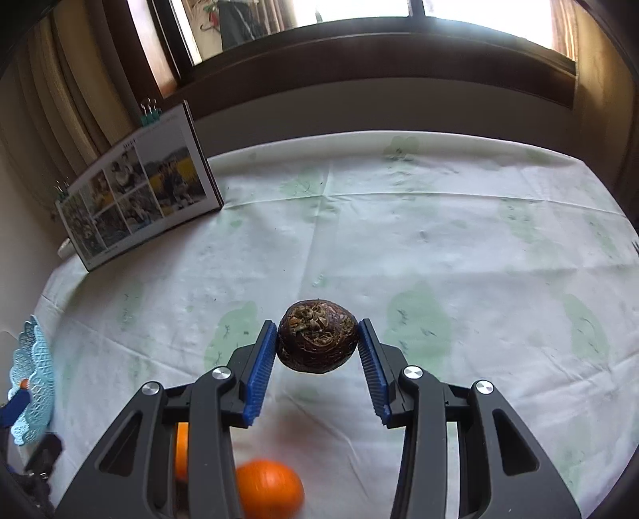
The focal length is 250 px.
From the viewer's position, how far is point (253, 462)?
8.8 cm

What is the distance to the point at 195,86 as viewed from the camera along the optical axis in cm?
47.5

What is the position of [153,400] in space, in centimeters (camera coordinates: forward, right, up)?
(5.5, -5.1, -4.2)

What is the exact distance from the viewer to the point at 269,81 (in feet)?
1.523

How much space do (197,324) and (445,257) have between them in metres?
0.199

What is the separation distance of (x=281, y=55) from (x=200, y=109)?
0.276 m

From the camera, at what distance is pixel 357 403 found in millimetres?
120

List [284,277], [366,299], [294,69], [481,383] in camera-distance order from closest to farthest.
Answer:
1. [481,383]
2. [366,299]
3. [284,277]
4. [294,69]

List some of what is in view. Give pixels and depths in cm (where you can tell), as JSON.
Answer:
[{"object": "basket", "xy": [34, 383]}, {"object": "pale green patterned cloth", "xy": [439, 248], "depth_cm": 17.3}]

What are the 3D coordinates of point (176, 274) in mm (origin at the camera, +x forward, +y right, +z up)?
(220, -143, -11)

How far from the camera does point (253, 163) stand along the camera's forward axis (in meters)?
0.311

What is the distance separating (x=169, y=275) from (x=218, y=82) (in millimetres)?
553

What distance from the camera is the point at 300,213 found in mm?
232

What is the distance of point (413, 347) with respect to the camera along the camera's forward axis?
13.3cm

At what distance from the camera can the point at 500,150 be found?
23.1 centimetres

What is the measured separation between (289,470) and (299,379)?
0.191 feet

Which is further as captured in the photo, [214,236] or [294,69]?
[294,69]

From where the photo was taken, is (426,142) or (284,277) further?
(426,142)
